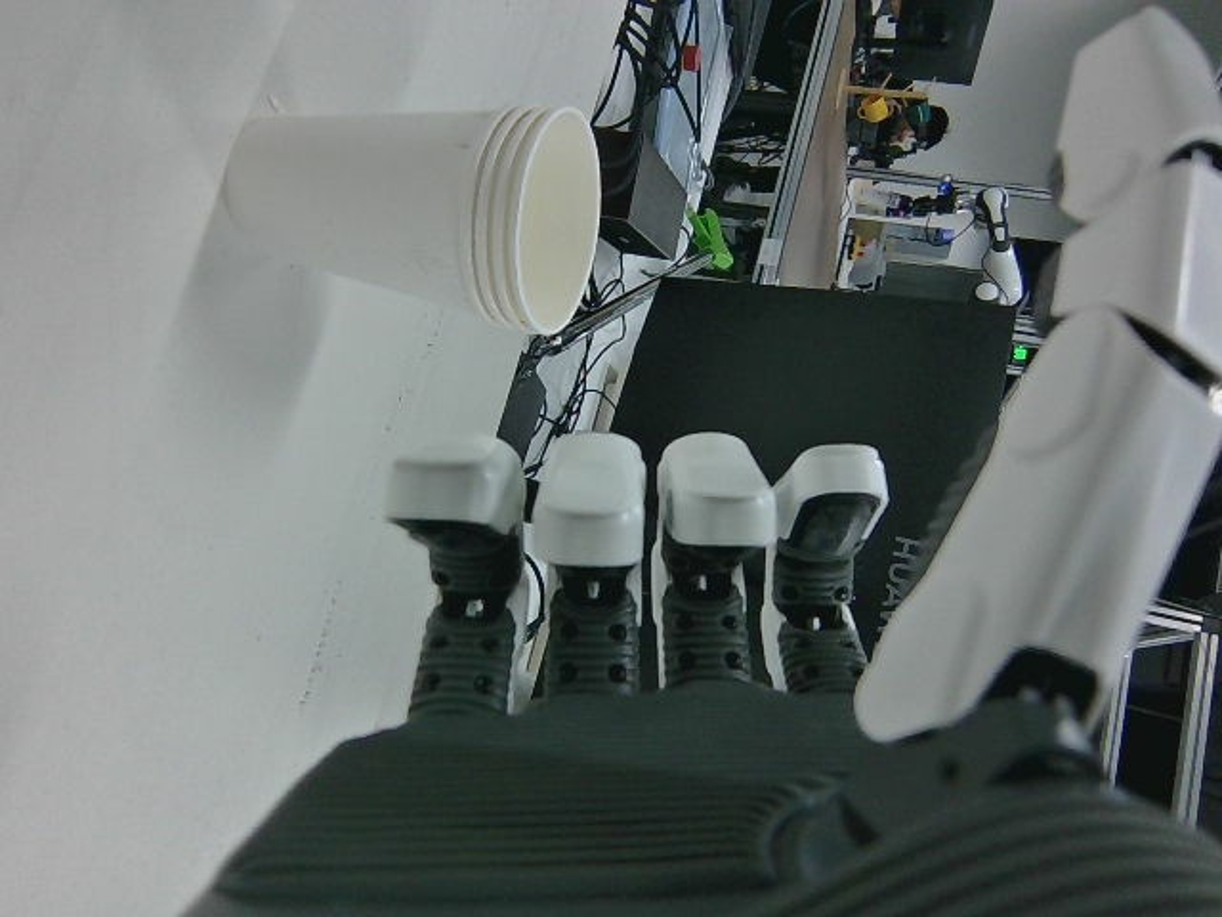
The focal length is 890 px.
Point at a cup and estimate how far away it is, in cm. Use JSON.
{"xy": [455, 209], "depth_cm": 28.7}
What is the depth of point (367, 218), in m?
0.30
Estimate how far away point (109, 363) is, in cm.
29.4
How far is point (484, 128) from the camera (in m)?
0.29
